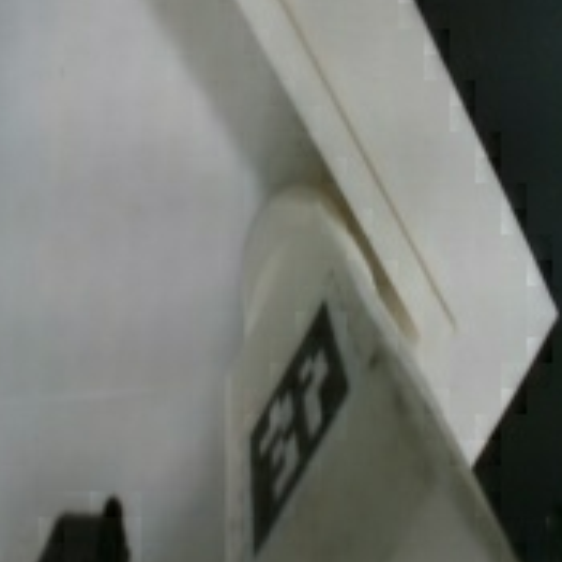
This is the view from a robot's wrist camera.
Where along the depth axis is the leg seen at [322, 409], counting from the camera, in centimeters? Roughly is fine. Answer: 7 cm
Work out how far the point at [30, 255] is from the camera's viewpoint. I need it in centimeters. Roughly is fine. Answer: 14 cm
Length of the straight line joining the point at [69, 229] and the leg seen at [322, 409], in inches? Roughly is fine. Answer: 4 in
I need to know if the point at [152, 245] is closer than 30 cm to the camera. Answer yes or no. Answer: Yes
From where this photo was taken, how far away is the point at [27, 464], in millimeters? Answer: 148 mm
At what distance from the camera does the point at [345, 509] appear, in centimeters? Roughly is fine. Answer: 6 cm
